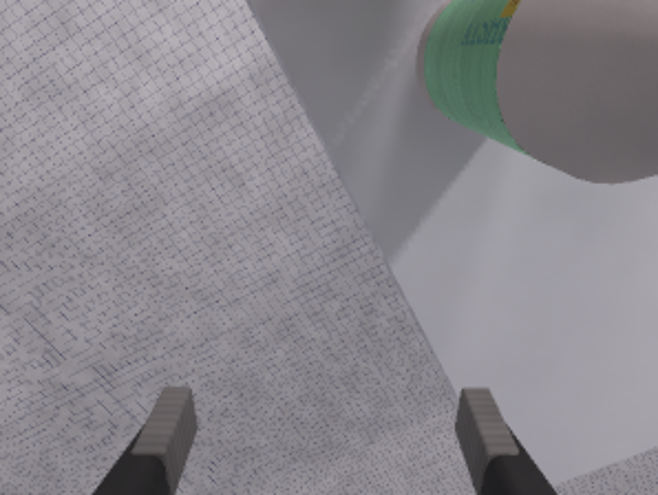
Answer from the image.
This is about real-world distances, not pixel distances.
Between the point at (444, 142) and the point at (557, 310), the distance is 12.4 cm.
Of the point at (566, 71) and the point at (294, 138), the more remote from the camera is the point at (294, 138).
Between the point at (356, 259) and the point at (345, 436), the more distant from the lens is the point at (345, 436).
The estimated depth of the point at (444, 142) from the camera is 22.0 cm.
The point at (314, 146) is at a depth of 97.9 cm.
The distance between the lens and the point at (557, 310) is 26.0 cm.
